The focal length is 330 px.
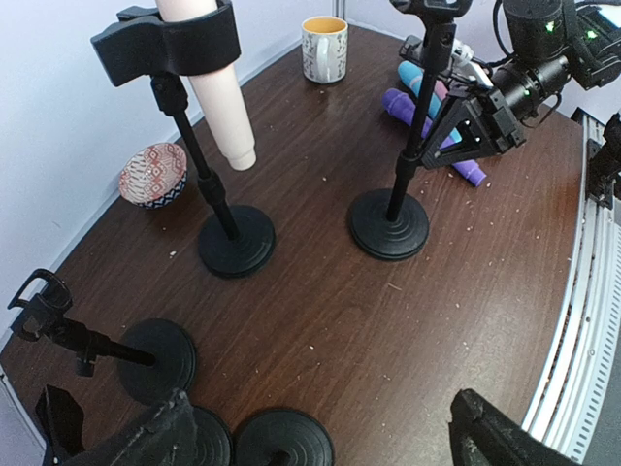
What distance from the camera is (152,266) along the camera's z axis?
43.0cm

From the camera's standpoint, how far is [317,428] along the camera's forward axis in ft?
1.05

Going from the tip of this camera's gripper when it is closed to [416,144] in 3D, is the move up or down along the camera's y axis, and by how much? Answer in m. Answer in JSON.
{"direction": "up", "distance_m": 0.153}

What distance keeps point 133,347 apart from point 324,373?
0.24 meters

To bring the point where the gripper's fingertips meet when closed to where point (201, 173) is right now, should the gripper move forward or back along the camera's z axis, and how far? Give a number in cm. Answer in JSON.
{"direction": "forward", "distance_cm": 20.8}

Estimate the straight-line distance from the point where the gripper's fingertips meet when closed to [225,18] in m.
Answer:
0.20

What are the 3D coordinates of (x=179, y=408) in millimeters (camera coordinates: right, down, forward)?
(-43, 50, 85)

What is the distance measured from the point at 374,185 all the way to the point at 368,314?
0.651ft

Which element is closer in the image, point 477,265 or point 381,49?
point 477,265

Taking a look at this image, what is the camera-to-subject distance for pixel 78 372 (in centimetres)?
22.5

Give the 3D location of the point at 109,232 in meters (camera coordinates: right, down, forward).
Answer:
(-0.344, -0.018, 0.461)

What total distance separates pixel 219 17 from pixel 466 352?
1.375 ft

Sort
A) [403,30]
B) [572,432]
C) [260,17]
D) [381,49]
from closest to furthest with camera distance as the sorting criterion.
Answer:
[572,432] → [260,17] → [381,49] → [403,30]

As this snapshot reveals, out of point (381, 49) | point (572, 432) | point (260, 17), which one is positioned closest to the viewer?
point (572, 432)

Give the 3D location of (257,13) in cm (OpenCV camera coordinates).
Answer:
(-13.1, -49.0, 57.1)

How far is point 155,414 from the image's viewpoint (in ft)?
0.24

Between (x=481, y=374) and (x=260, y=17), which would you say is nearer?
(x=481, y=374)

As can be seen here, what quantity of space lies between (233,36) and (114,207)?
43.9 centimetres

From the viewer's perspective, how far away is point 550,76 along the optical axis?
0.24 m

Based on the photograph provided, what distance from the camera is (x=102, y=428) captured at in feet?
1.05

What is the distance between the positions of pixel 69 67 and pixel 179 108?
0.30 meters

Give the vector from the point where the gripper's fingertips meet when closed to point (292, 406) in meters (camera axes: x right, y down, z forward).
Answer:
(-0.032, 0.134, 0.251)

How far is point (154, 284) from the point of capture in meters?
0.42

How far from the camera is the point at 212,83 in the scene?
0.635ft

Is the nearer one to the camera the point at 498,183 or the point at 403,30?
the point at 498,183

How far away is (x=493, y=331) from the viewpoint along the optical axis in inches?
14.84

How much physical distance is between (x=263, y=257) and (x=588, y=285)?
50.5cm
